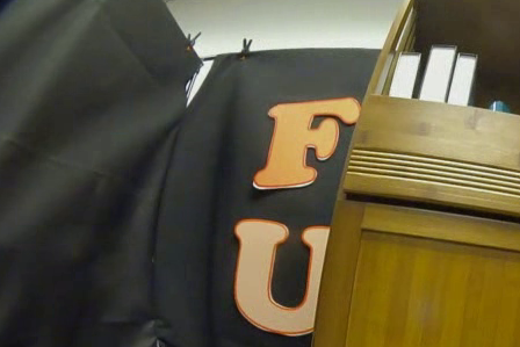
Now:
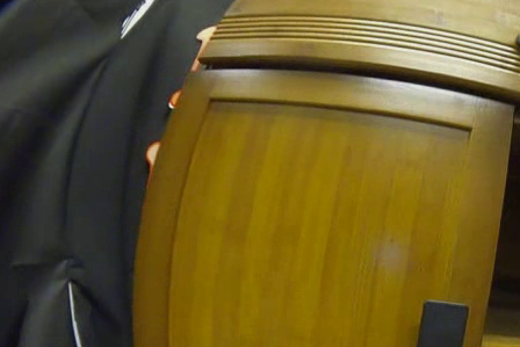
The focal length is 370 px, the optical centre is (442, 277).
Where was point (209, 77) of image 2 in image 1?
[357, 208]
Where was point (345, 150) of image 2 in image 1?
[468, 275]
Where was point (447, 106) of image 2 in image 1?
out of view
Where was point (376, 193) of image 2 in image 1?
[491, 304]
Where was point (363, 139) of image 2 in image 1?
[480, 267]
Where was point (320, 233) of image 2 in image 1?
[455, 333]
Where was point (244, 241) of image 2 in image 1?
[401, 339]
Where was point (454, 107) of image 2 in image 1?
out of view
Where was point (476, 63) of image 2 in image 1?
out of view
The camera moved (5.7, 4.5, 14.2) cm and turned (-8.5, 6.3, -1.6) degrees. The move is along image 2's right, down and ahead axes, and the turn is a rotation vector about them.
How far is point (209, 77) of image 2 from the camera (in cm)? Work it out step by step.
Match in image 1: (357, 208)
Lens distortion: too large to triangulate
Estimated depth ≈ 21.6 cm
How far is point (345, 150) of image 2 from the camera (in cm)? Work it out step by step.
Match in image 1: (468, 275)
Lens distortion: too large to triangulate
Estimated depth ≈ 25.3 cm
